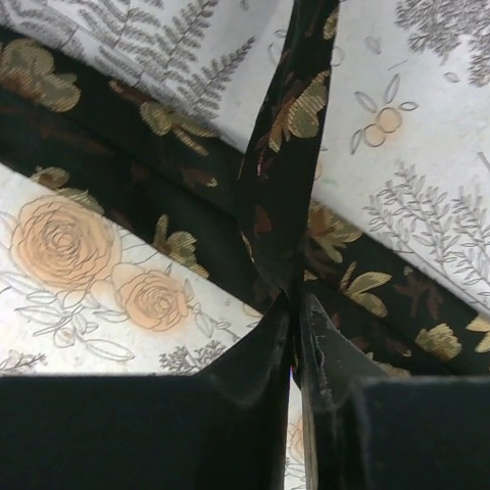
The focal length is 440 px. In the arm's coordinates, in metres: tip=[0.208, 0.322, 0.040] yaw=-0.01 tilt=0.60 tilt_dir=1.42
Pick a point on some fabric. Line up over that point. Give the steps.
Fabric: at (443, 339)
Spot straight below the gripper: (289, 270)
Error right in the image ≈ 0.067 m
Error up in the image ≈ -0.033 m
Image right, in the arm's axes = (cos(yaw), sin(yaw)) = (cos(-0.01), sin(-0.01)) = (1.000, -0.010)
Image up, in the arm's axes = (-sin(yaw), cos(yaw)) = (0.010, 1.000)
Move = error right × image right + error up × image up = 0.067 × (1.000, -0.010) + (-0.033) × (0.010, 1.000) = (0.067, -0.034) m
Goal = tip + move = (0.208, 0.322) + (0.067, -0.034) = (0.275, 0.288) m
Length of the move = √(0.067² + (-0.034)²) = 0.075 m
Lined up already (within 0.02 m)? 0.075 ≥ 0.02, so no
